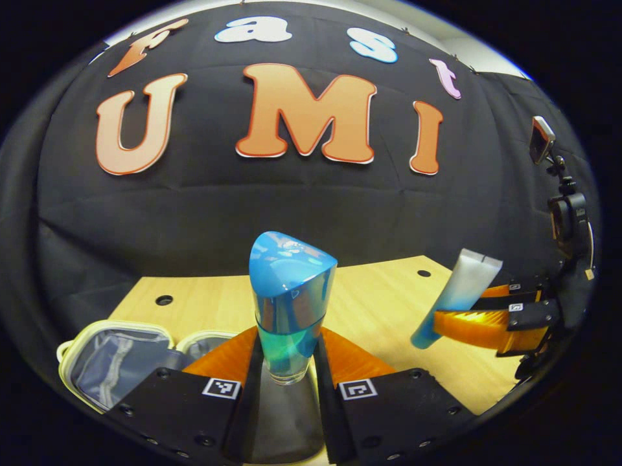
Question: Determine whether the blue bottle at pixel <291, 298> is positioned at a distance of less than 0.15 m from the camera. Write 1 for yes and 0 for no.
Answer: 1

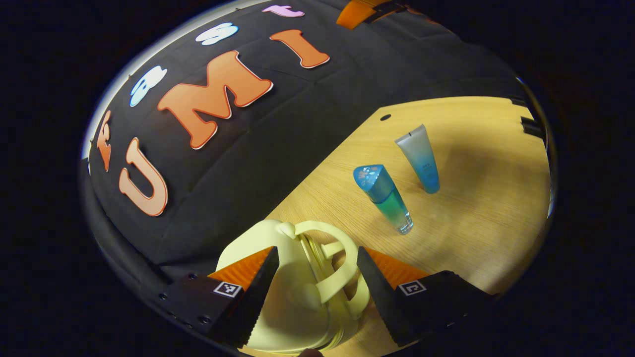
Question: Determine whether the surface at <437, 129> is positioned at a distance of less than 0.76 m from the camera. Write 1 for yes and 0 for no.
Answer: 1

